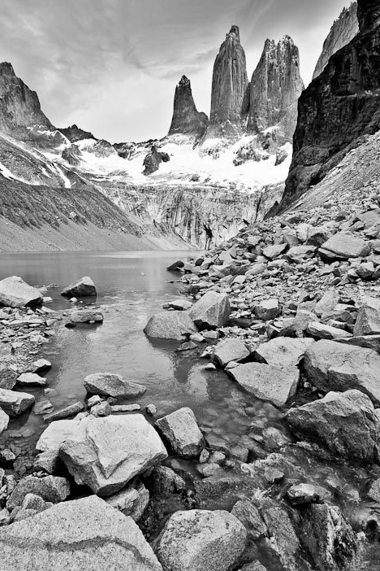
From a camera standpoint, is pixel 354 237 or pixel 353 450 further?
pixel 354 237

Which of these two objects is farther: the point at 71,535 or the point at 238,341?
the point at 238,341

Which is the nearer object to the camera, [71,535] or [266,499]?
[71,535]

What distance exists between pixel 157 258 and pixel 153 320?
204 ft

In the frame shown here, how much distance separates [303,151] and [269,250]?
51195mm

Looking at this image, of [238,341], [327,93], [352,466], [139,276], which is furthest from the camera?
[327,93]

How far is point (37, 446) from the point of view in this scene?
5.19m

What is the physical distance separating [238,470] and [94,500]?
277 centimetres

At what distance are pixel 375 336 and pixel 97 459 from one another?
21.8ft

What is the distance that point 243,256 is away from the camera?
2446 centimetres

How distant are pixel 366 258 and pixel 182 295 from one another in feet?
36.8

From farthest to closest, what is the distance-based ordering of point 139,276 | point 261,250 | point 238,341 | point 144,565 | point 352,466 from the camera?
1. point 139,276
2. point 261,250
3. point 238,341
4. point 352,466
5. point 144,565

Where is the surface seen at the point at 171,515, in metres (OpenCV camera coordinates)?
(-0.25, 3.12, 4.26)

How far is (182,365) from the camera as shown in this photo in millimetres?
10175

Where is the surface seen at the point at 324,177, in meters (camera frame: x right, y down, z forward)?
(19.79, -15.76, 50.09)

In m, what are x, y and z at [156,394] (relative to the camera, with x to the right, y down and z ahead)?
(-0.88, 2.83, 8.31)

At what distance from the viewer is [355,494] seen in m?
4.88

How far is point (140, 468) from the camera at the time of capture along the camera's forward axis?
4.56m

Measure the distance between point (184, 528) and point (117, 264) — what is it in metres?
50.1

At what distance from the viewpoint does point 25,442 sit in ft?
18.9

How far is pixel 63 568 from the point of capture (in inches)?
109

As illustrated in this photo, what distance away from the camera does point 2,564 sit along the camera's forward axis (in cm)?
268

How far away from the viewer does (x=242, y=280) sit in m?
19.2
